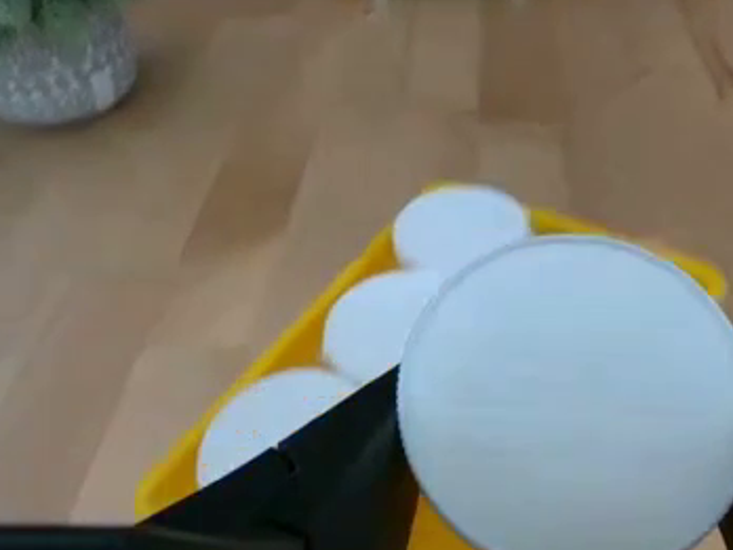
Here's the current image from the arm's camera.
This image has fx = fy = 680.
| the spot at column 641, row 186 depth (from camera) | 32.1 cm. |
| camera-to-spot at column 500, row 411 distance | 8.0 cm. |
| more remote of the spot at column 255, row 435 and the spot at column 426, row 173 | The spot at column 426, row 173. |
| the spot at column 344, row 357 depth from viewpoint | 18.2 cm. |
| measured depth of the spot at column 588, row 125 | 36.2 cm. |
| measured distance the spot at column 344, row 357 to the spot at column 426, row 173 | 18.8 cm. |
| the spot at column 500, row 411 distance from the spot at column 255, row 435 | 9.7 cm. |
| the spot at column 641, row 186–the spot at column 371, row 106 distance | 16.4 cm. |
